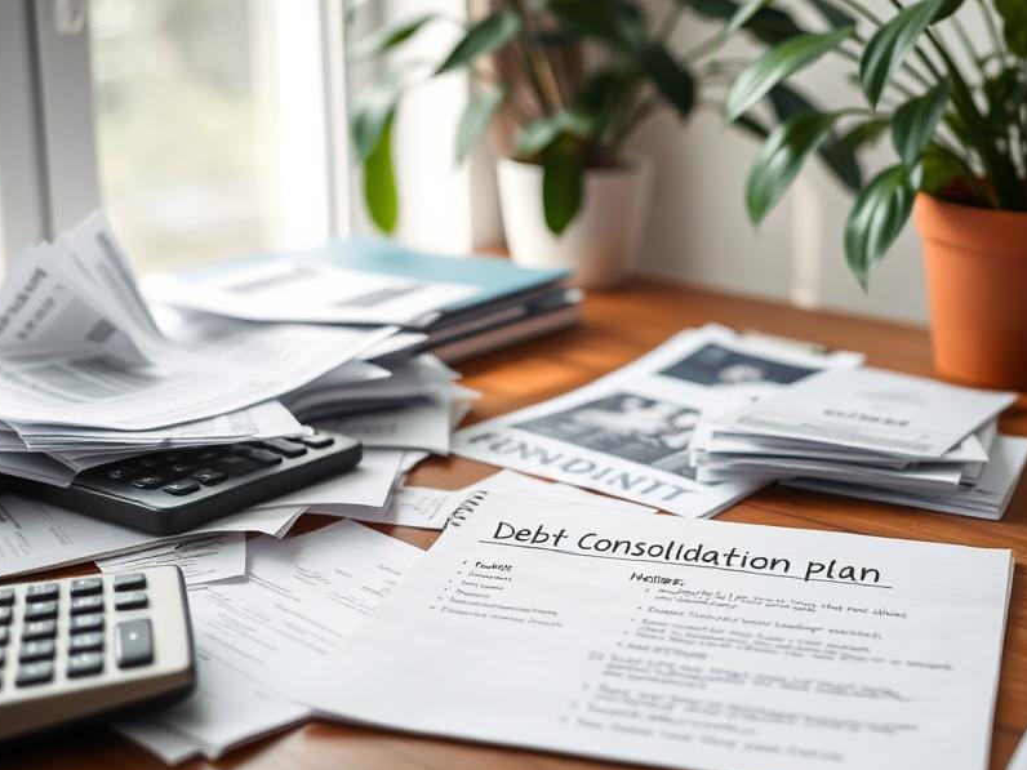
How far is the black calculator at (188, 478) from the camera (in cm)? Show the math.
Endpoints: (37, 498), (362, 445)
Actual size: about 20.9 cm
Size in pixels = sqrt((362 - 37)^2 + (498 - 445)^2) = 329 px
Focal length: about 1320 px
Depth = focal length * actual size / size in pixels = 1320 * 20.9 / 329 = 83.9 cm
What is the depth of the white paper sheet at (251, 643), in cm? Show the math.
Endpoints: (343, 522), (173, 765)
Actual size: about 16.0 cm
Size in pixels = sqrt((343 - 173)^2 + (765 - 522)^2) = 297 px
Depth = focal length * actual size / size in pixels = 1320 * 16.0 / 297 = 71.1 cm
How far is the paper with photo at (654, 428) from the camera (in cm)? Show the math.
Endpoints: (453, 451), (861, 357)
Actual size: about 32.9 cm
Size in pixels = sqrt((861 - 453)^2 + (451 - 357)^2) = 419 px
Depth = focal length * actual size / size in pixels = 1320 * 32.9 / 419 = 103.6 cm
